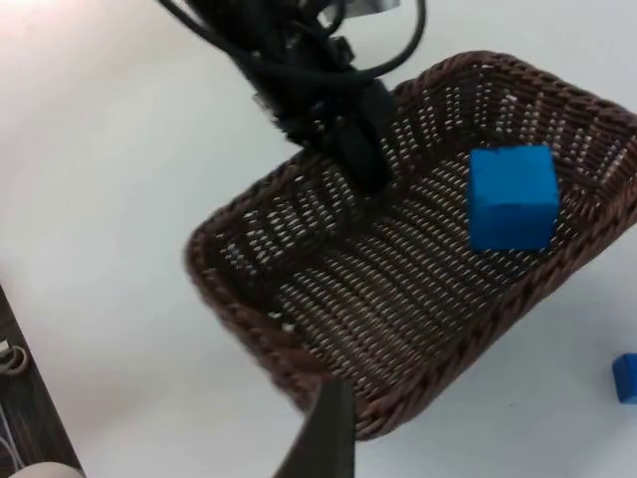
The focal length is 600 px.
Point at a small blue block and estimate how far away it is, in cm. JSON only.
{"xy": [625, 376], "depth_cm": 43.3}
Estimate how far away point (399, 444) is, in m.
0.441
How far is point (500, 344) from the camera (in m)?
0.470
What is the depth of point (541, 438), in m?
0.438
